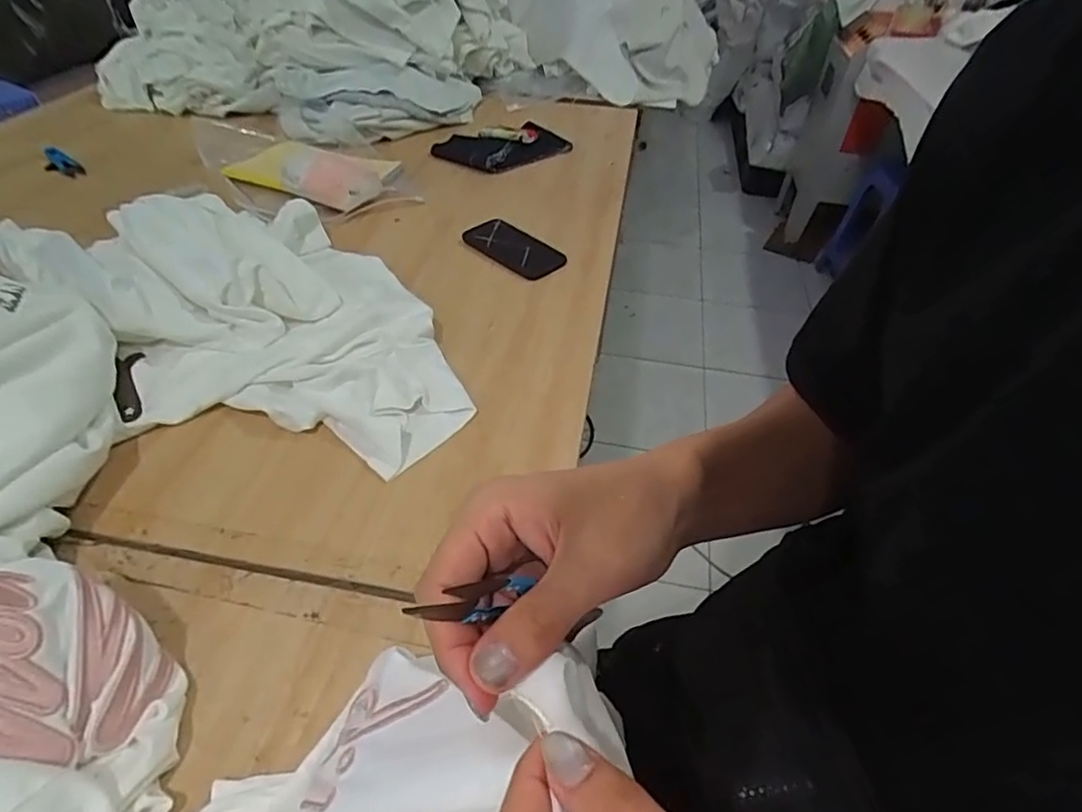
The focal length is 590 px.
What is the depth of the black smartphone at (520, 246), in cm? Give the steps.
Edges: (474, 226), (553, 272)
Real size parallel to the image plane ≈ 13.4 cm
Apparent size = √((553 − 474)² + (272 − 226)²) = 91 px
Distance = focal length × real size ÷ apparent size = 590 × 13.4 ÷ 91 = 86.9 cm
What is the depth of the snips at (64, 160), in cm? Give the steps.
Edges: (45, 158), (85, 169)
Real size parallel to the image plane ≈ 7.1 cm
Apparent size = √((85 − 45)² + (169 − 158)²) = 41 px
Distance = focal length × real size ÷ apparent size = 590 × 7.1 ÷ 41 = 102.2 cm
